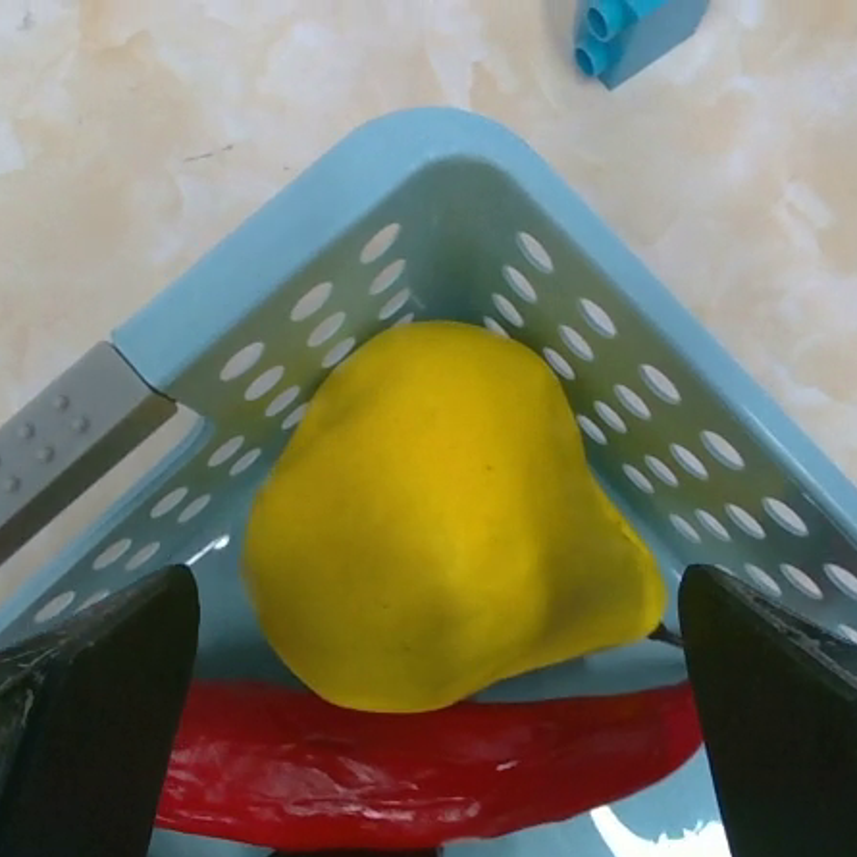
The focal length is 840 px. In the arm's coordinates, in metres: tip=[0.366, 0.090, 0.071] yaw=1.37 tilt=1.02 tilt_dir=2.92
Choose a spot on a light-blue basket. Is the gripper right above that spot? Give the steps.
Light-blue basket: at (428, 226)
Where the gripper would land: (438, 582)
Gap right in the image ≈ -0.003 m
Gap up in the image ≈ 0.058 m
Image right, in the arm's axes = (cos(yaw), sin(yaw)) = (cos(1.37), sin(1.37)) = (0.199, 0.980)
Image up, in the arm's axes = (-sin(yaw), cos(yaw)) = (-0.980, 0.199)
Move = gap right × image right + gap up × image up = -0.003 × (0.199, 0.980) + 0.058 × (-0.980, 0.199) = (-0.057, 0.009) m
Target = tip + move = (0.366, 0.090) + (-0.057, 0.009) = (0.309, 0.099) m
Length of the move = √((-0.057)² + 0.009²) = 0.058 m
Lined up (within 0.02 m)? 0.058 ≥ 0.02, so no
